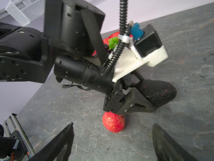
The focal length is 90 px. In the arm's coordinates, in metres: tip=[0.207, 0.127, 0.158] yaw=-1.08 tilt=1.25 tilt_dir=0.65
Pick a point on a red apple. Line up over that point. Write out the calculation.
Red apple: at (113, 123)
Going straight down, the gripper lands at: (141, 147)
Error right in the picture: about -0.044 m
Error up in the picture: about 0.039 m
Picture right, in the arm's axes = (cos(yaw), sin(yaw)) = (cos(-1.08), sin(-1.08)) = (0.471, -0.882)
Picture up, in the arm's axes = (-sin(yaw), cos(yaw)) = (0.882, 0.471)
Move = error right * picture right + error up * picture up = -0.044 * (0.471, -0.882) + 0.039 * (0.882, 0.471) = (0.014, 0.057) m
New position = tip + move = (0.207, 0.127) + (0.014, 0.057) = (0.221, 0.184) m
Length of the move = sqrt(0.014^2 + 0.057^2) = 0.059 m
Lined up already (within 0.02 m)? 0.059 >= 0.02, so no
